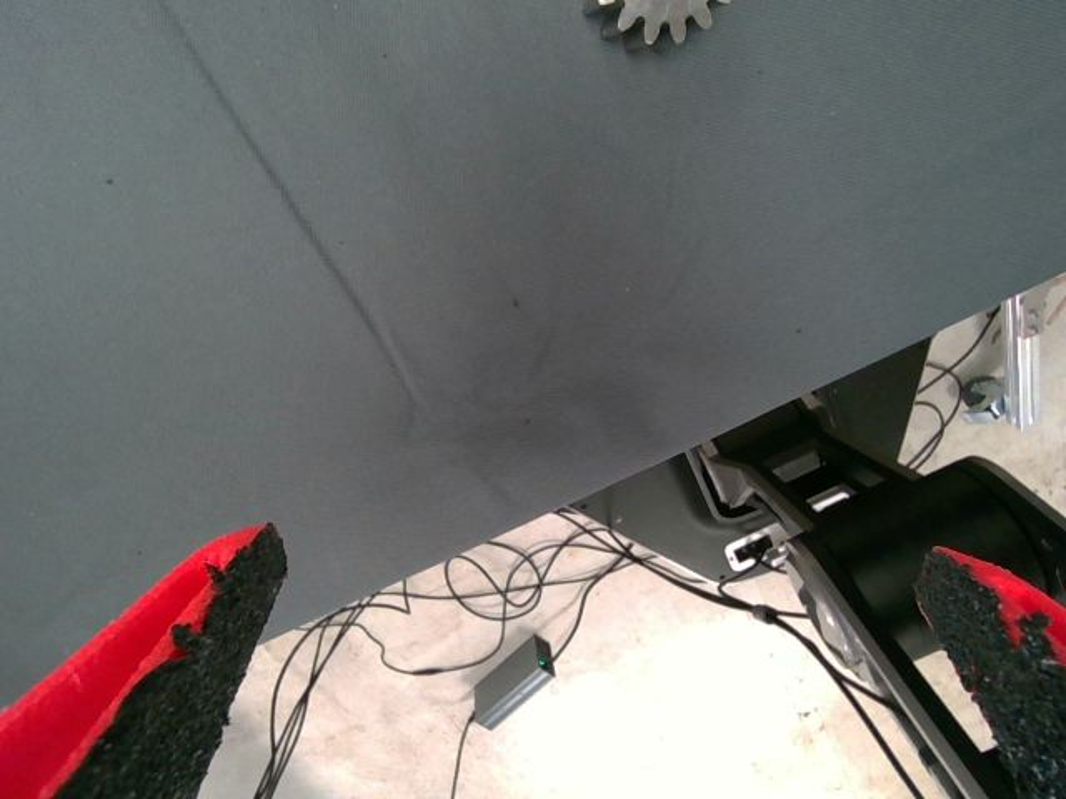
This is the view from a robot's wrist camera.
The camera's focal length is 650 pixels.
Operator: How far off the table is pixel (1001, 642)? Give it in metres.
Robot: Around 0.160 m.
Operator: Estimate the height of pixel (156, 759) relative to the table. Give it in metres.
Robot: Around 0.162 m.
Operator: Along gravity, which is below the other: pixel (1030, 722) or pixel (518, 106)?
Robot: Pixel (518, 106).
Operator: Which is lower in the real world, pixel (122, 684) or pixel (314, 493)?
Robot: Pixel (314, 493).
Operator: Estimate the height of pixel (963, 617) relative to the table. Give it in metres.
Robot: Around 0.153 m.
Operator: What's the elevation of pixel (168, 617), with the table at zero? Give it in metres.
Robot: Around 0.152 m.
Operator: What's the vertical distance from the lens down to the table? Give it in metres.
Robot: Around 0.213 m.
